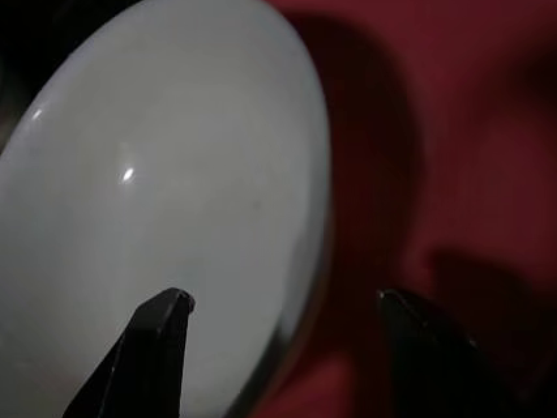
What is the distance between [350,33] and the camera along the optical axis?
178 mm

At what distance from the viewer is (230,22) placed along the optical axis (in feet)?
0.50

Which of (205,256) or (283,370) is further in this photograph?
(205,256)

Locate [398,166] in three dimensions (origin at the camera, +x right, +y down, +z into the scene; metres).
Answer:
(0.034, -0.012, 0.153)

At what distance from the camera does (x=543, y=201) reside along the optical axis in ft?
0.39

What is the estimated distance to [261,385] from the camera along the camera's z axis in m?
0.09

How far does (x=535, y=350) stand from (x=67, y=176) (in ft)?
0.55

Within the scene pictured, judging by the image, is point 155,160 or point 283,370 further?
point 155,160

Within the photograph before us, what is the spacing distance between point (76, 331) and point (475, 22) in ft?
0.48

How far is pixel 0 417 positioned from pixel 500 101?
6.50 inches

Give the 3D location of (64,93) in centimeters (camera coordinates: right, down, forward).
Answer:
(-7.9, -4.3, 19.4)

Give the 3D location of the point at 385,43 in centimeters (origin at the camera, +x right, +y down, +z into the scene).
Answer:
(3.2, -5.0, 16.8)

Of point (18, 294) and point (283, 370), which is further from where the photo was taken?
point (18, 294)

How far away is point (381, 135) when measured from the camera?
161 millimetres

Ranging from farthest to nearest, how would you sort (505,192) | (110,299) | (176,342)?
(110,299) → (505,192) → (176,342)

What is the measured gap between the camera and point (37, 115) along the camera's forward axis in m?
0.20

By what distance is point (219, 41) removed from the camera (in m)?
0.16

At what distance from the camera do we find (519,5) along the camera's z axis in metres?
0.14

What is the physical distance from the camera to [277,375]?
0.298ft

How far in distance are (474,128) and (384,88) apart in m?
0.04

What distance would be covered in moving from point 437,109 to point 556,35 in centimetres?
3.2

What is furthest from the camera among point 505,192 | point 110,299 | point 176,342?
point 110,299

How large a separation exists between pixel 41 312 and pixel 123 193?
0.05 metres
